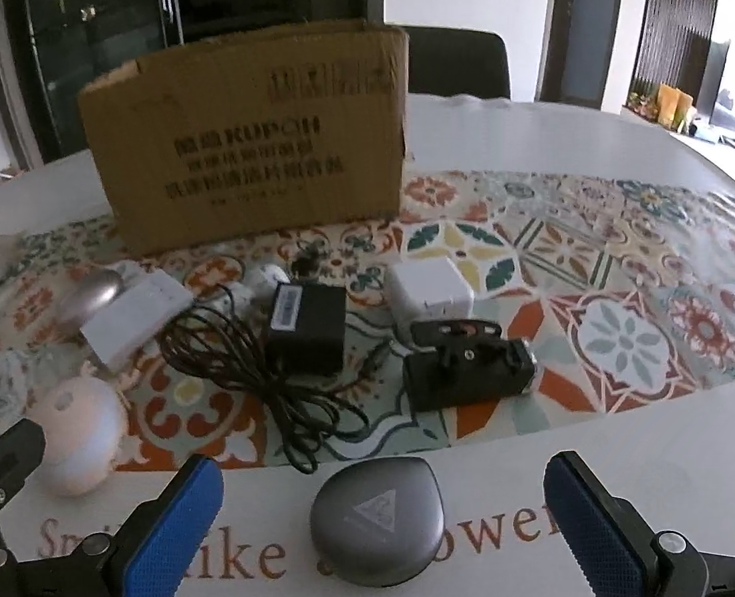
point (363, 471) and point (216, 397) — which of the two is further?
point (216, 397)

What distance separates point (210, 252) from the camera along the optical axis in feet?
1.024

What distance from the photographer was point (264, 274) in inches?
9.70

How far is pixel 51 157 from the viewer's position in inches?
53.70

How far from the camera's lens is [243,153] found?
0.268m

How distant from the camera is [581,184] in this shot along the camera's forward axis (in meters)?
0.398

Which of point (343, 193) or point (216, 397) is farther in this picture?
point (343, 193)

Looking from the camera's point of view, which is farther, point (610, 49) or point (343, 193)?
point (610, 49)

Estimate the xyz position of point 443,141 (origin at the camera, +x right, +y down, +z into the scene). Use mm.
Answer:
(89, -192, 468)

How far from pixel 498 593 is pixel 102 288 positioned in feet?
0.987

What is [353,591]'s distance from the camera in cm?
13.9

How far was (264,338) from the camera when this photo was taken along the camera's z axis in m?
0.203

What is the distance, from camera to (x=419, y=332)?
0.583ft

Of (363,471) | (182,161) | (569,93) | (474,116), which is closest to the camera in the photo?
(363,471)

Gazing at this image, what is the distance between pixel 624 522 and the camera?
0.216 ft

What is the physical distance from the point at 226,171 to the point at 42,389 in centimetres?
20.3

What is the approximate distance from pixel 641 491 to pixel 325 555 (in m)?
0.160

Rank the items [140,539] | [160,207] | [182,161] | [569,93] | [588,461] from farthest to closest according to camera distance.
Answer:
[569,93]
[160,207]
[182,161]
[588,461]
[140,539]

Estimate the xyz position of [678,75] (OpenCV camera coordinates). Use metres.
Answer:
(2.067, -1.603, 1.897)

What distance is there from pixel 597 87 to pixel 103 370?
134.37 inches

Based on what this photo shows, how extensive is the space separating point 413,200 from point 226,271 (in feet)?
0.564

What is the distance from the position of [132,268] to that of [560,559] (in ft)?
1.159

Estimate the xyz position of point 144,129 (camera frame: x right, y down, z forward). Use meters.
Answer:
(-0.152, -0.119, 0.236)
